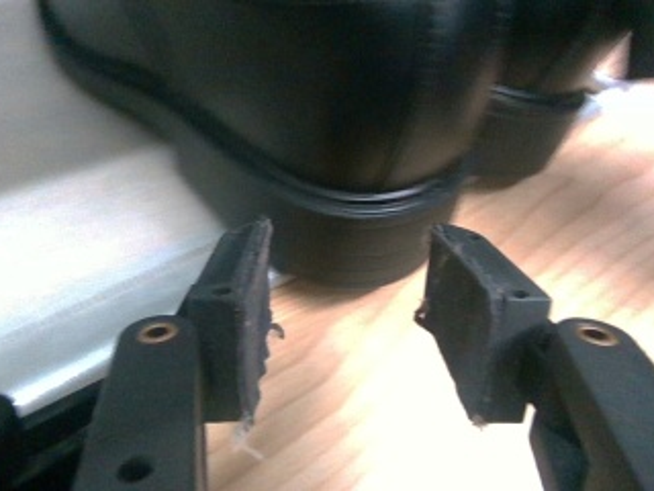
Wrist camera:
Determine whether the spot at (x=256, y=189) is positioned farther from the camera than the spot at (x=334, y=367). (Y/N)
N.
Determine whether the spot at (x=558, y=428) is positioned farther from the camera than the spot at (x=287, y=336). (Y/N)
N.
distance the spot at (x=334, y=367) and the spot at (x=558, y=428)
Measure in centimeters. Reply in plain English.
Estimated: 8.6 cm.
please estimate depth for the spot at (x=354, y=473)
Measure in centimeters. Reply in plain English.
It's about 12.7 cm away.
